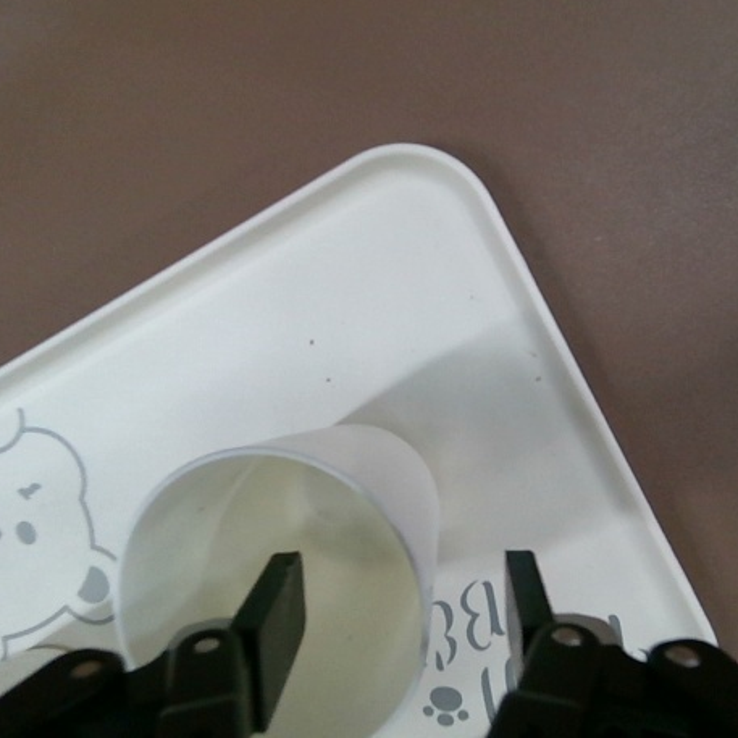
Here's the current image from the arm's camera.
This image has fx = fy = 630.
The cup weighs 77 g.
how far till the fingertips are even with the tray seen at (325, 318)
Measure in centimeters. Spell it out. Seven centimetres.
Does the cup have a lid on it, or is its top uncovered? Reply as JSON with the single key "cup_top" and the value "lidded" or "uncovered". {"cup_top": "uncovered"}
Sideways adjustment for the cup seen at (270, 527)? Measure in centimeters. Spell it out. Left five centimetres.
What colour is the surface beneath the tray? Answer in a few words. Brown
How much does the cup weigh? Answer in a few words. 77 g
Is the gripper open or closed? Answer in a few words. It is open
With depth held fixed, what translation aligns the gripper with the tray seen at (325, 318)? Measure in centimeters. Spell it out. Left three centimetres / up six centimetres.
